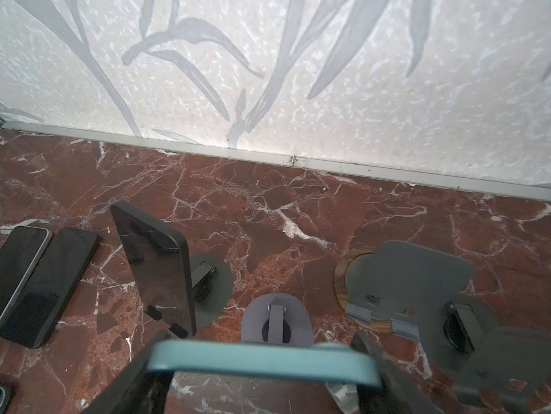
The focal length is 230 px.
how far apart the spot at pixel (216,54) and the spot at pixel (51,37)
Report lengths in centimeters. 25.9
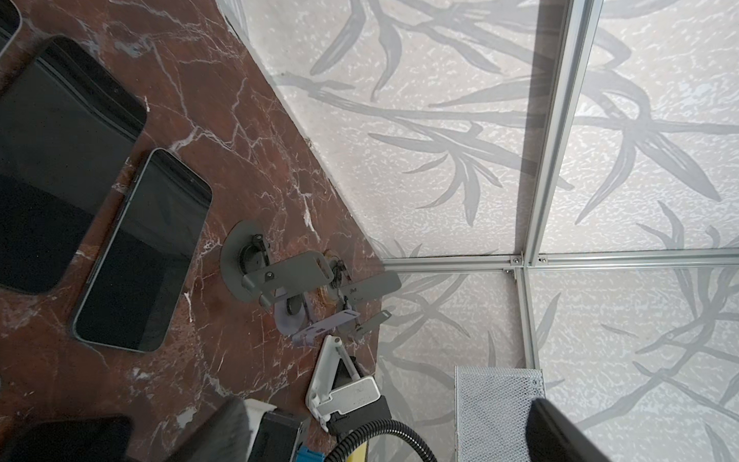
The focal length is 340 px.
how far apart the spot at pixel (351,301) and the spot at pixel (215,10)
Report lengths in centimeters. 42.9
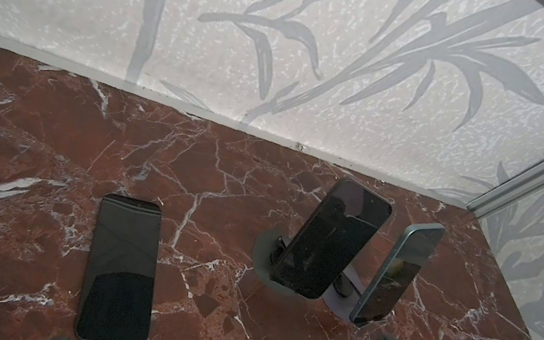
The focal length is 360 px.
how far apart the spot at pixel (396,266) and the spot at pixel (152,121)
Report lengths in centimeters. 36.1
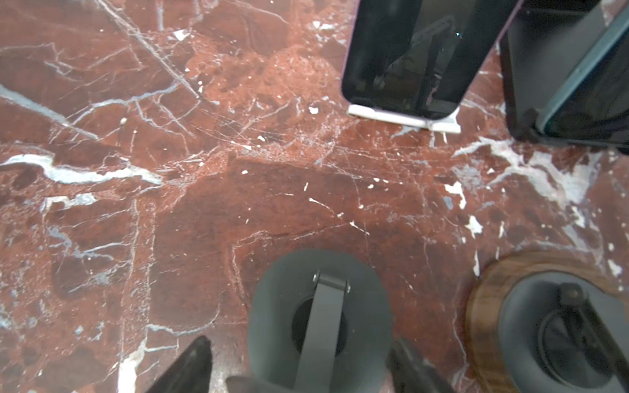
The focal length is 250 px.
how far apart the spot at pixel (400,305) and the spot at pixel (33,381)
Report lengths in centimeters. 21.6
